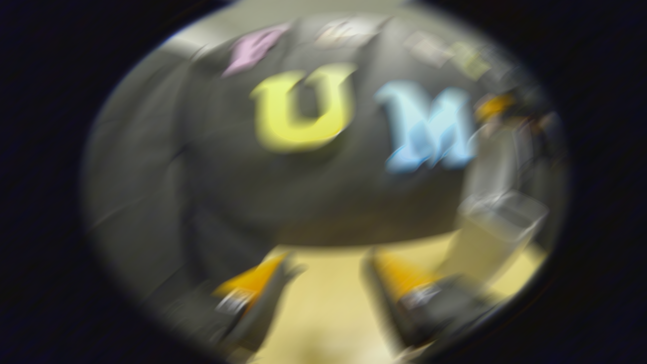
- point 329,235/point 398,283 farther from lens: point 329,235
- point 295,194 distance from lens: 21.1 inches
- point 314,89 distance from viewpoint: 18.2 inches
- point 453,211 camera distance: 19.2 inches
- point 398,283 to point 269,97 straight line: 25.2 inches
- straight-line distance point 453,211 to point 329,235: 20.0 inches
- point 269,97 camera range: 18.7 inches
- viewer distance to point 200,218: 23.9 inches
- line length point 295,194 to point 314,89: 16.6 inches
